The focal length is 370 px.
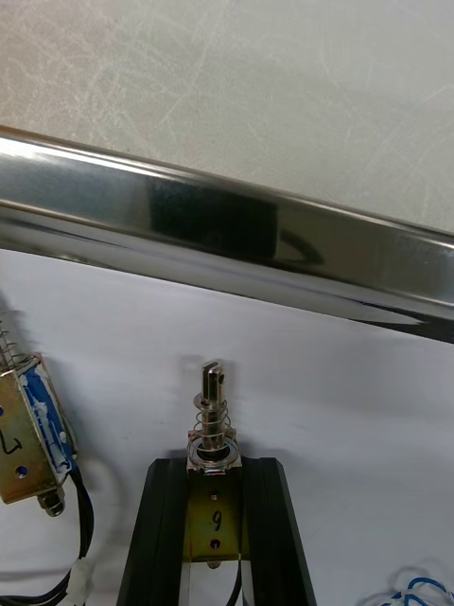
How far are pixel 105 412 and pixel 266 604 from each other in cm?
5.7

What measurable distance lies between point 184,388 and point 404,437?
0.208 ft

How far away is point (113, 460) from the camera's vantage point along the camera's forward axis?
10.2 centimetres

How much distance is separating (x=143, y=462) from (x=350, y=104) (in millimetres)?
104

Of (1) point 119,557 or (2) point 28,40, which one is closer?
(2) point 28,40

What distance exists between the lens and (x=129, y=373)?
0.314 feet

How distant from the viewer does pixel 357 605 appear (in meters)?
0.117

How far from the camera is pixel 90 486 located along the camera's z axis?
0.103m

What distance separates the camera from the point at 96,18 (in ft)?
0.255

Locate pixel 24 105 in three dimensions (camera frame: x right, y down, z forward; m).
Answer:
(-0.043, -0.041, 0.081)

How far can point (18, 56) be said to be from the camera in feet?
0.259

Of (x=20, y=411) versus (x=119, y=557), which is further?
(x=119, y=557)

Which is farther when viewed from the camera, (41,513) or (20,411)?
(41,513)

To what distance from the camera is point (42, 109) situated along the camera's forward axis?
0.267ft

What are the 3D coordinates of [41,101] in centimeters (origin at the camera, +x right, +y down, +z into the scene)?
(-3.9, -4.2, 8.1)

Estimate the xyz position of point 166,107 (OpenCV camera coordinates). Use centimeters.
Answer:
(-1.1, -4.1, 8.2)

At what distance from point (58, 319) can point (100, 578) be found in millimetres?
82

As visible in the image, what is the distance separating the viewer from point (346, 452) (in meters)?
0.104

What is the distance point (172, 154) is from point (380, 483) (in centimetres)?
10.7

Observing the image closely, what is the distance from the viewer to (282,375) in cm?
9.8

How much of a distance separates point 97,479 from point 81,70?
0.103 meters
